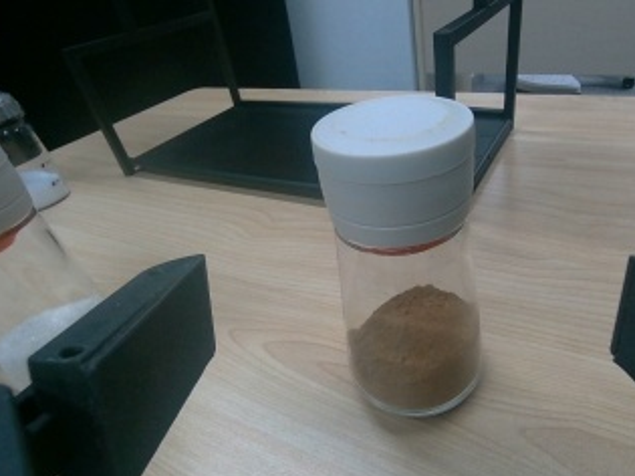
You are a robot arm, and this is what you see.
the brown-powder jar seen at [392, 142], width roughly 57 millimetres
What's the distance to the brown-powder jar seen at [392, 142] from the camera position? Around 157 millimetres.
